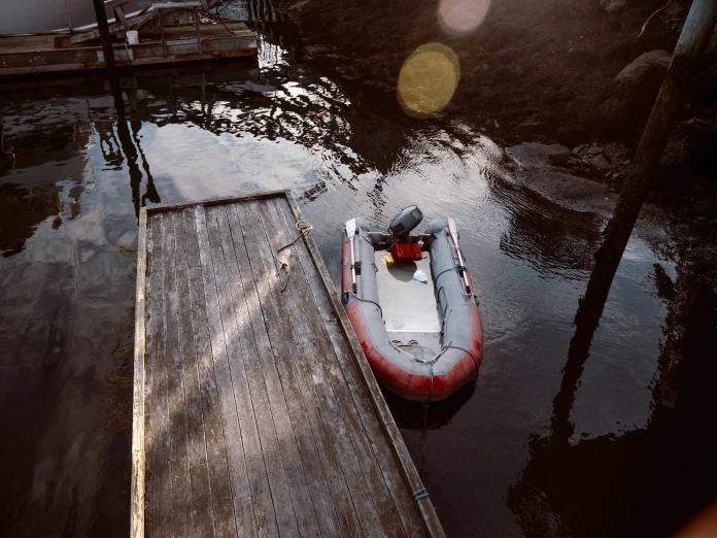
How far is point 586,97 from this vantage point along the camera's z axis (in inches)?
541

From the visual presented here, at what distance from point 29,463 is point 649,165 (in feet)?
29.8

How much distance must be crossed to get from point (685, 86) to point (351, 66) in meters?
15.5

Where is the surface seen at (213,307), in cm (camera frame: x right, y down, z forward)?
(-171, 46, 530)

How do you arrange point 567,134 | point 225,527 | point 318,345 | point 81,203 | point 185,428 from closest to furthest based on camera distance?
1. point 225,527
2. point 185,428
3. point 318,345
4. point 81,203
5. point 567,134

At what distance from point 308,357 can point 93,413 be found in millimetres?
3186

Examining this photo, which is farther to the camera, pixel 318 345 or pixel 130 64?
pixel 130 64

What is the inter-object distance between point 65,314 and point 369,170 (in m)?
7.85

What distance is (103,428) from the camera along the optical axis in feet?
18.3

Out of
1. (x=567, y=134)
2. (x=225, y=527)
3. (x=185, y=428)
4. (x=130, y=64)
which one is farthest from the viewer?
(x=130, y=64)

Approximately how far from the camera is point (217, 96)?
16531mm

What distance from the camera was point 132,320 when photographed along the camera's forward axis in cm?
716

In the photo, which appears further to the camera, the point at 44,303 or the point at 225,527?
the point at 44,303

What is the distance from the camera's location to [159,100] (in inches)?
623

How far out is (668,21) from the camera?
15.4 metres

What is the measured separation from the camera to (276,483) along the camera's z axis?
363cm

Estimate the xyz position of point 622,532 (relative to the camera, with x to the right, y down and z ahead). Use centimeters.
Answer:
(291, 290, 509)

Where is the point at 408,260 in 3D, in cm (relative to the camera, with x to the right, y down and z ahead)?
(88, -15, 806)

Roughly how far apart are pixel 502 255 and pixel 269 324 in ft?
19.0

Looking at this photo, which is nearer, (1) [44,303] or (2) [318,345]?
(2) [318,345]

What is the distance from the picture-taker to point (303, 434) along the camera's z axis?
13.2 feet

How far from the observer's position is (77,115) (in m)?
14.2

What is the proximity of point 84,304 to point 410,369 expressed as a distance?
5.49 m
